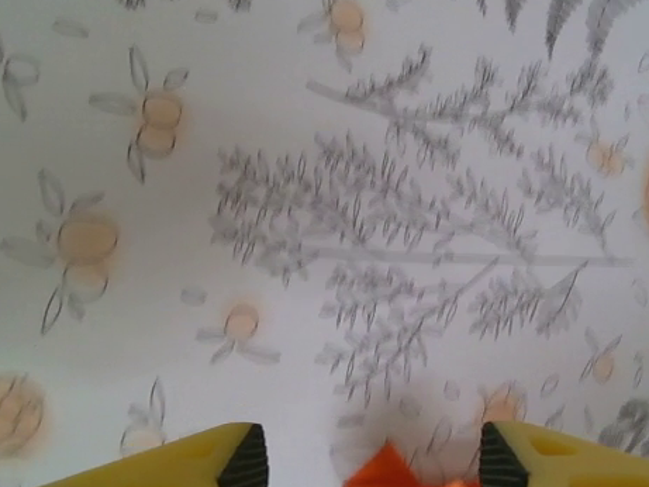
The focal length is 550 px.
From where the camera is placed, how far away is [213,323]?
0.475ft

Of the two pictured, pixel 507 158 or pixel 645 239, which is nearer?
pixel 507 158

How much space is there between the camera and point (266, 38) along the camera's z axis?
0.503 feet

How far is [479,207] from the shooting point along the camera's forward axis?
176 mm

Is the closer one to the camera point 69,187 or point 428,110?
point 69,187

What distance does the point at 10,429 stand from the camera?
128 mm

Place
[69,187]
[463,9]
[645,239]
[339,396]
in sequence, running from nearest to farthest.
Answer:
[69,187] → [339,396] → [463,9] → [645,239]

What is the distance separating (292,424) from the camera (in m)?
0.15

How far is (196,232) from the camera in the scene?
144 millimetres

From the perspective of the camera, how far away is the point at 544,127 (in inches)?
7.36

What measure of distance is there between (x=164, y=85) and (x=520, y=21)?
0.12 meters

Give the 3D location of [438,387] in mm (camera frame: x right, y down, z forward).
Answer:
(35, 44, 167)

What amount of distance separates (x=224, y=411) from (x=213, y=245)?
0.142 ft

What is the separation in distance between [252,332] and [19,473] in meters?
0.06

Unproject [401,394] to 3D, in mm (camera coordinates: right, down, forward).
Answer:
(23, 45, 163)

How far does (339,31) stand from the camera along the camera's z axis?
16.1 centimetres

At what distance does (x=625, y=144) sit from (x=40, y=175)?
0.20m

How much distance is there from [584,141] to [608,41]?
42 mm

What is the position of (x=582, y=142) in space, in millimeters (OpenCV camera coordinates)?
(94, -37, 193)

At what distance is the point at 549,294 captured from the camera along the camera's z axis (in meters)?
0.18

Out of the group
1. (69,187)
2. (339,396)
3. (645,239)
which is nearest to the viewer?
(69,187)

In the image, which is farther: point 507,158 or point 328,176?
point 507,158
